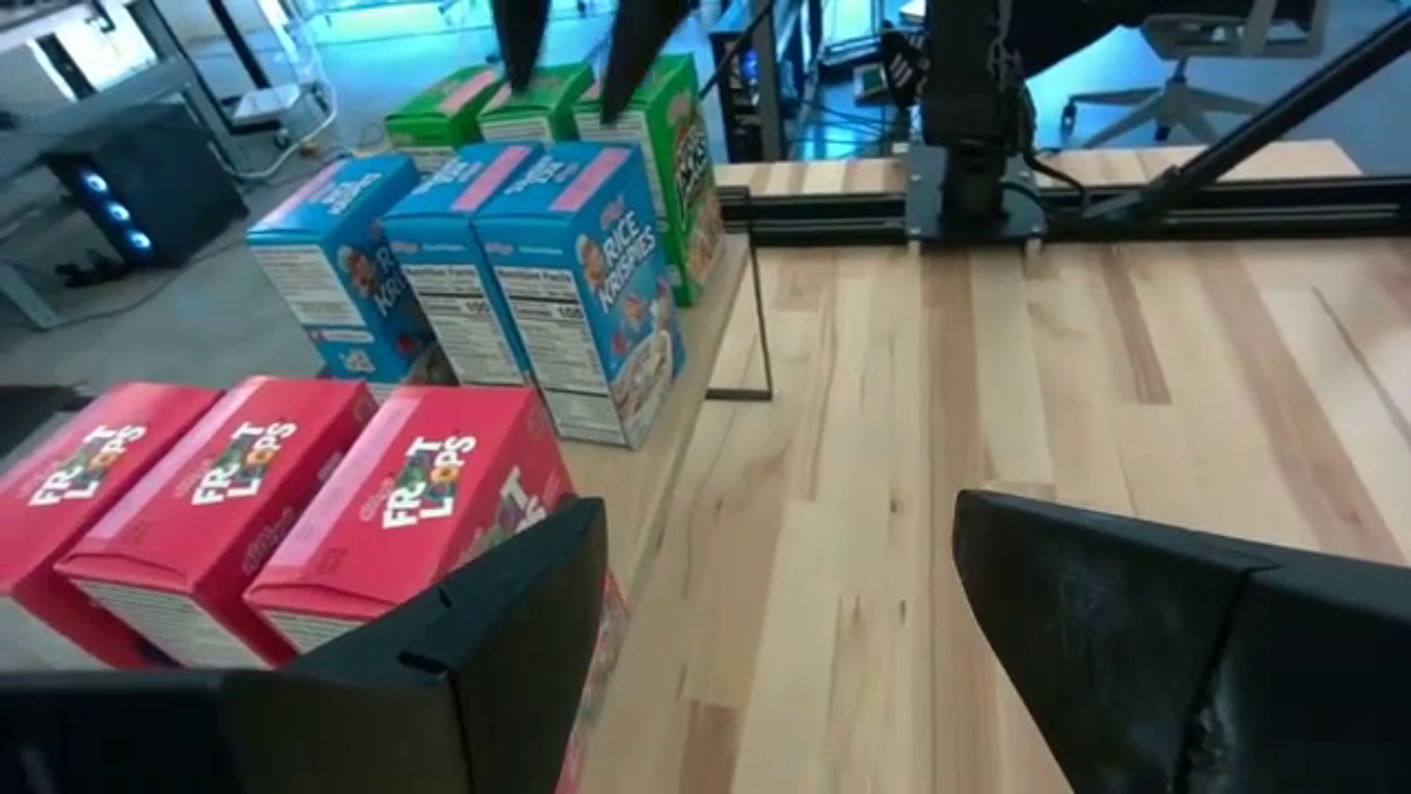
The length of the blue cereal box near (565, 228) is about 13.4 cm.
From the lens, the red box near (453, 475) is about 17.3 cm away.
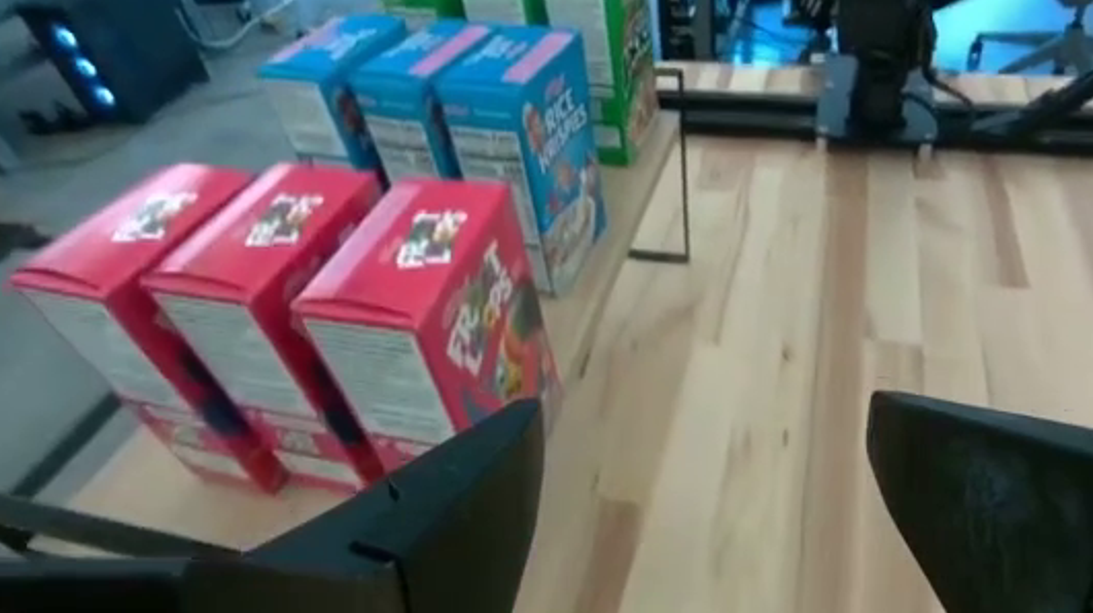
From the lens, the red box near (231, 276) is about 20.4 cm away.
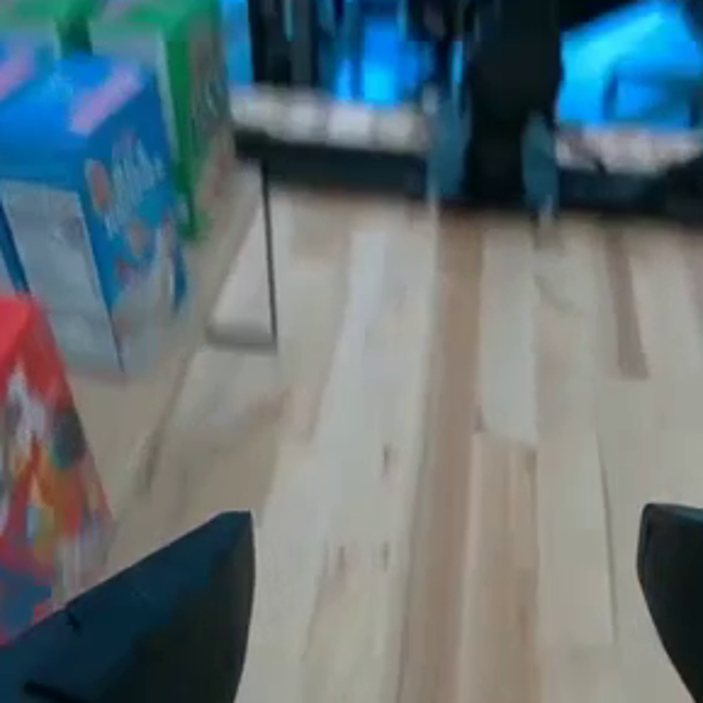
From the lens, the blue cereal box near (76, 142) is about 29.1 cm away.
